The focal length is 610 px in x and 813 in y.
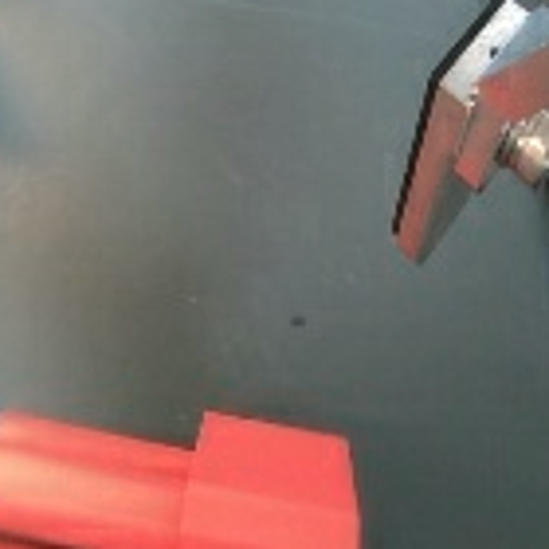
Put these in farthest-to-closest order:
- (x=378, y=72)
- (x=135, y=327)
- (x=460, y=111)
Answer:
(x=378, y=72) → (x=135, y=327) → (x=460, y=111)

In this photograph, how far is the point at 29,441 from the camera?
17.4 centimetres

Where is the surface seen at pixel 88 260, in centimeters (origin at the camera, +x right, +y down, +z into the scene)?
(-6.7, -0.4, 21.7)

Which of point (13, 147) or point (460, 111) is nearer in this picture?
point (460, 111)

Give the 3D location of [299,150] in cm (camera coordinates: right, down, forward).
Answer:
(1.0, -3.9, 25.1)

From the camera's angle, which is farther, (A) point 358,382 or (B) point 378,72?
(B) point 378,72

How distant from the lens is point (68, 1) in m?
0.263

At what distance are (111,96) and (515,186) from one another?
17.2 centimetres

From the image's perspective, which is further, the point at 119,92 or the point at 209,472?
the point at 119,92

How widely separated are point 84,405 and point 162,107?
99 mm

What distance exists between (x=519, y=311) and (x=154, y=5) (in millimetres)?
182

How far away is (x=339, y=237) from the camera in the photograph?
23.8 centimetres

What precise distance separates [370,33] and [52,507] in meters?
0.211

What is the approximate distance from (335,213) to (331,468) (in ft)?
0.323

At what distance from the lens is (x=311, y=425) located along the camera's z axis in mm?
209

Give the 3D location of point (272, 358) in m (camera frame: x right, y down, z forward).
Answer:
(-0.001, 0.021, 0.215)

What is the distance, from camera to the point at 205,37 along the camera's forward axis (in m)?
0.267

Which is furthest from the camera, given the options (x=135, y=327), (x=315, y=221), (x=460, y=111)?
(x=315, y=221)

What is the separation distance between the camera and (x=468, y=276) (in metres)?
0.241

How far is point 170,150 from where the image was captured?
241mm

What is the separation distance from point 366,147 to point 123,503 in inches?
6.09

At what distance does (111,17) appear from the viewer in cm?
26.3

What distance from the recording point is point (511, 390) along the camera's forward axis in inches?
8.86
